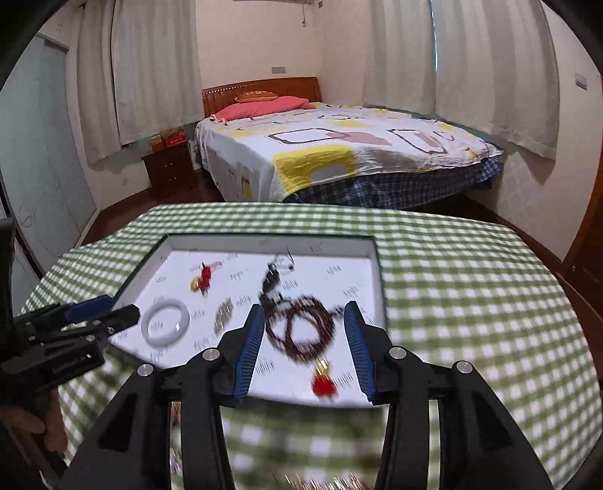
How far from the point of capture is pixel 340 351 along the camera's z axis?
8.05 inches

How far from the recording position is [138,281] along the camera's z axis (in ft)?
0.898

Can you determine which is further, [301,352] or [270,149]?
[270,149]

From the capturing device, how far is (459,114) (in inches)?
41.46

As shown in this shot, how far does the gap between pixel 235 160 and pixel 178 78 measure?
1820 millimetres

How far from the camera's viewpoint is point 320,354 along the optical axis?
0.203 metres

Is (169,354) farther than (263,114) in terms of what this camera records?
No

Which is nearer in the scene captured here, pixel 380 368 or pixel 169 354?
pixel 380 368

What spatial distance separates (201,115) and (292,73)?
3.855ft

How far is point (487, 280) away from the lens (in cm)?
25.0

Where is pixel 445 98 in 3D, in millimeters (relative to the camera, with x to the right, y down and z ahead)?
(957, -1051, 1094)

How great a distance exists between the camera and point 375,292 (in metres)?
0.249

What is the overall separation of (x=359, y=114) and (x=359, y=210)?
125.8 cm

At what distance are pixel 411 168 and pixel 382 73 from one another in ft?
4.825

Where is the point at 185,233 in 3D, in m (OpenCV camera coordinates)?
(-0.191, -0.030, 0.337)

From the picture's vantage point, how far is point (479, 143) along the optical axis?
0.918m

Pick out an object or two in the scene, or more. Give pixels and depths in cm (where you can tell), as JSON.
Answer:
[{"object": "small silvery chain", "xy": [223, 319]}, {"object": "white bangle", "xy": [166, 327]}, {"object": "dark red bead string", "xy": [302, 328]}, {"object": "bed", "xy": [339, 151], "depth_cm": 53.3}, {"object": "shallow white tray", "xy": [374, 264]}, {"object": "gold coin", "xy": [195, 284], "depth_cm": 28.5}]

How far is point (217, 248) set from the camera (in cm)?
33.6
